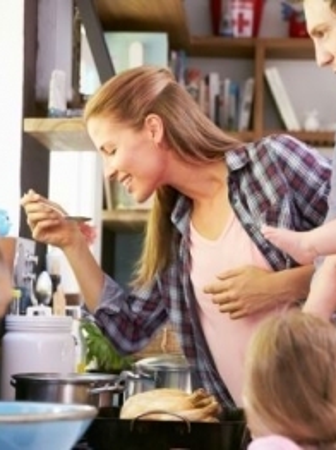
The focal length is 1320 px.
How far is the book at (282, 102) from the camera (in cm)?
546.9
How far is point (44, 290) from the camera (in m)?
2.824
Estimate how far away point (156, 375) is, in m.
2.869
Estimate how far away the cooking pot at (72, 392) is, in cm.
219.9
